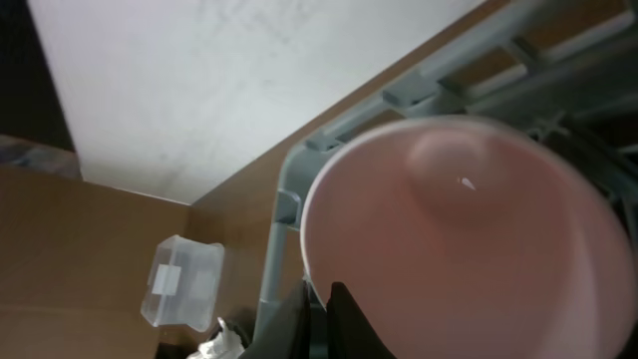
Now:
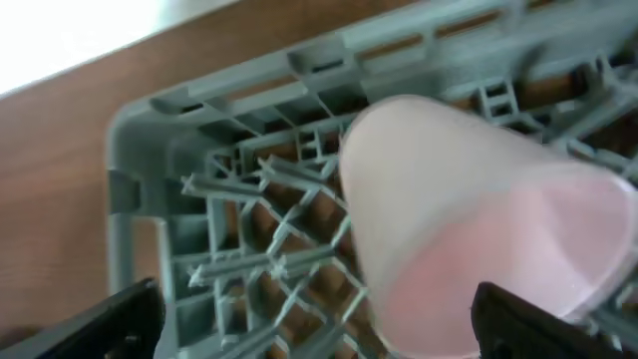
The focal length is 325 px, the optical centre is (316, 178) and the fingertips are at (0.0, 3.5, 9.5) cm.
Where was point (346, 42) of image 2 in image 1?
[422, 71]
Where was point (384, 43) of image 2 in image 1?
[461, 65]
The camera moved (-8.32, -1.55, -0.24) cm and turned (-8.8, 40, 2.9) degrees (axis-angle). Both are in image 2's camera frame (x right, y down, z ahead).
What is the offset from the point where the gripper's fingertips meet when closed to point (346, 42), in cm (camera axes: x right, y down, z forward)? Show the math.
Same point in image 1: (422, 71)
Lens distortion: small
Without the rotation = (422, 71) rotated by (8.8, -40, -2.9) degrees = (176, 6)
Disparity in x = 176 - 346 = -170 px
Pixels from centre = 176 - 316 = -140 px
Depth = (focal length * move right - pixels from centre * move ahead) / disparity = (325 * (-8.32) - (-140) * (-0.24)) / (-170) = (-2704 - 33.6) / (-170) = -2737.6 / (-170) = 16.1 cm
Right of the camera = (x - centre x) * depth / focal length = (346 - 316) * 16.1 / 325 = 1.5 cm
Down from the camera = (y - centre y) * depth / focal length = (42 - 178) * 16.1 / 325 = -6.7 cm
From the fingertips = (right, down, depth) - fingertips = (1.5, -6.7, 16.1) - (0.0, 3.5, 9.5) = (1.5, -10.2, 6.6) cm
Between the fingers? no
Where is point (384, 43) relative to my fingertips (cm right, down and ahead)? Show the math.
Same point in image 1: (461, 65)
Lens distortion: small
Without the rotation = (461, 65) rotated by (8.8, -40, -2.9) degrees = (217, 9)
Disparity in x = 217 - 384 = -167 px
Pixels from centre = 217 - 316 = -99 px
Depth = (focal length * move right - pixels from centre * move ahead) / disparity = (325 * (-8.32) - (-99) * (-0.24)) / (-167) = (-2704 - 23.76) / (-167) = -2727.76 / (-167) = 16.3 cm
Right of the camera = (x - centre x) * depth / focal length = (384 - 316) * 16.3 / 325 = 3.4 cm
Down from the camera = (y - centre y) * depth / focal length = (43 - 178) * 16.3 / 325 = -6.8 cm
From the fingertips = (right, down, depth) - fingertips = (3.4, -6.8, 16.3) - (0.0, 3.5, 9.5) = (3.4, -10.3, 6.8) cm
Between the fingers? no
